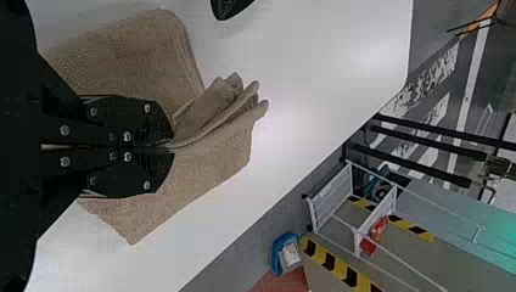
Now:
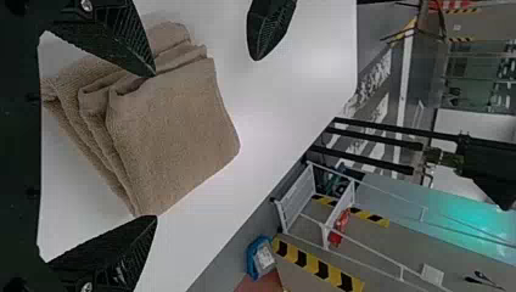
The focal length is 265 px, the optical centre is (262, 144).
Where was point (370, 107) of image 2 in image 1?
[425, 107]
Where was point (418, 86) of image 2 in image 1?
[488, 87]
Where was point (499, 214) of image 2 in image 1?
out of view
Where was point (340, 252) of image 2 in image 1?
[372, 262]
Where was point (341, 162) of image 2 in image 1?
[384, 164]
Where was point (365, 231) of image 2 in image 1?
[404, 243]
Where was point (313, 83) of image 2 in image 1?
[349, 73]
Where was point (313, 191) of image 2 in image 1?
[350, 192]
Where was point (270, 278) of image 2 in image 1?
[295, 276]
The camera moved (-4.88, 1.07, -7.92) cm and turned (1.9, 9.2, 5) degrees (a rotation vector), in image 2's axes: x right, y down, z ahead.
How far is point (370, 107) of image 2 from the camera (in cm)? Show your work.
Same point in image 1: (425, 107)
Lens distortion: small
Corrected for the turn = (425, 107) rotated by (-1.9, -9.2, -5) degrees = (368, 107)
Parallax in x = 368 - 370 = -2 px, too small to triangulate
Estimated depth ≈ 379.3 cm
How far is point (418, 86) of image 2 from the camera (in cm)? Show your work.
Same point in image 1: (488, 87)
Lens distortion: small
Corrected for the turn = (488, 87) rotated by (-1.9, -9.2, -5) degrees = (417, 86)
Parallax in x = 417 - 418 = -1 px, too small to triangulate
Estimated depth ≈ 632.4 cm
